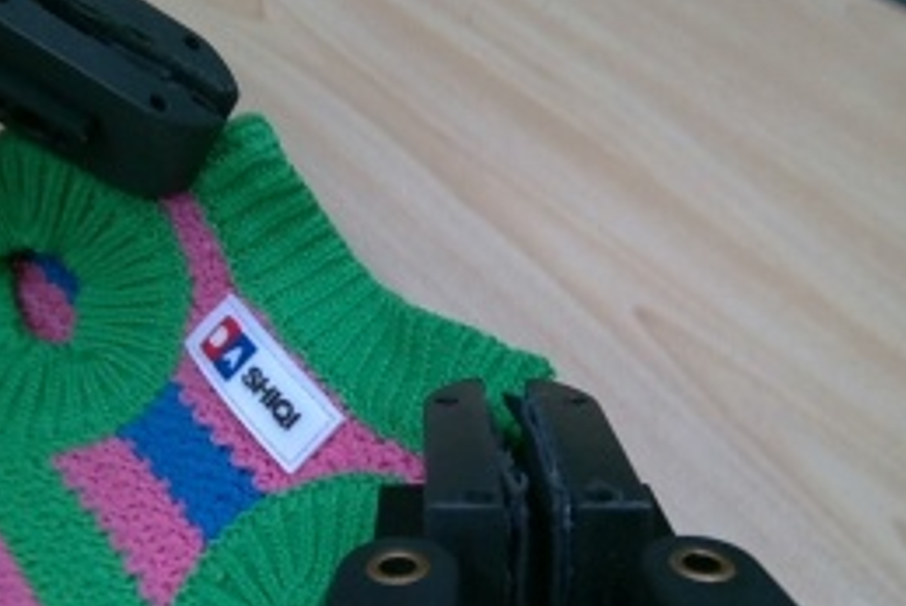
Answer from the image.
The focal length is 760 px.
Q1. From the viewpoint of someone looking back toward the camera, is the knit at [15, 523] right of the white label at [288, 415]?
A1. yes

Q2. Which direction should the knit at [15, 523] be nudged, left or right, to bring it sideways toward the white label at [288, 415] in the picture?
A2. right

